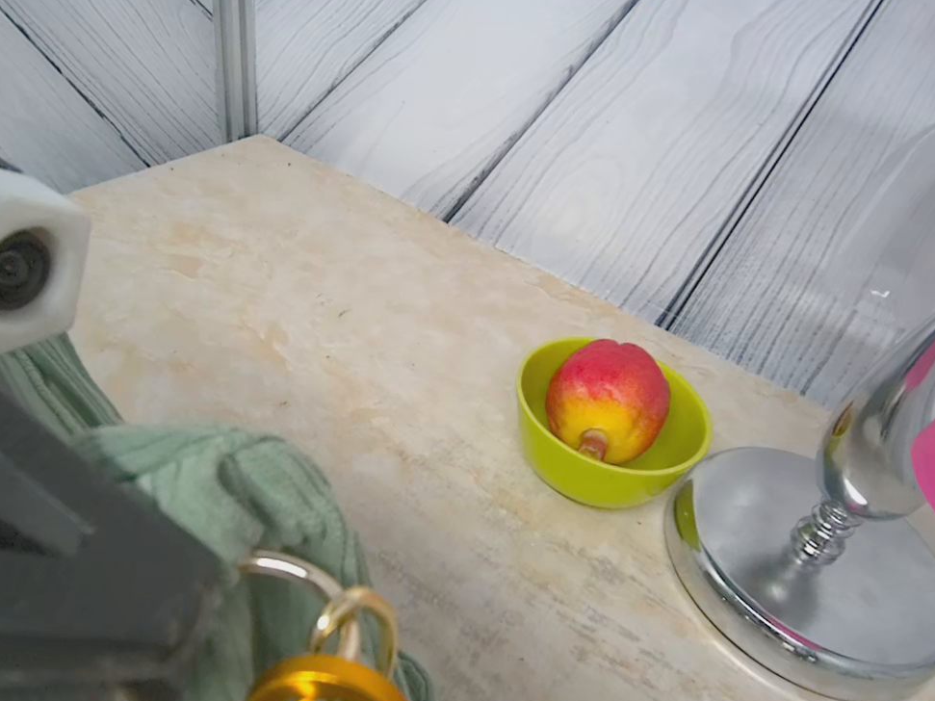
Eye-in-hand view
Query: For someone facing the lens head-on, which arm, right or left, would have to reach across their body to touch the red-yellow fruit near (610, 395)?
1. right
2. left
Result: 1. right
Query: If air were blown at the lime bowl near (610, 486) from the photo's middle outward, which way would the lime bowl near (610, 486) be pushed, left or right?
1. left
2. right
Result: 2. right
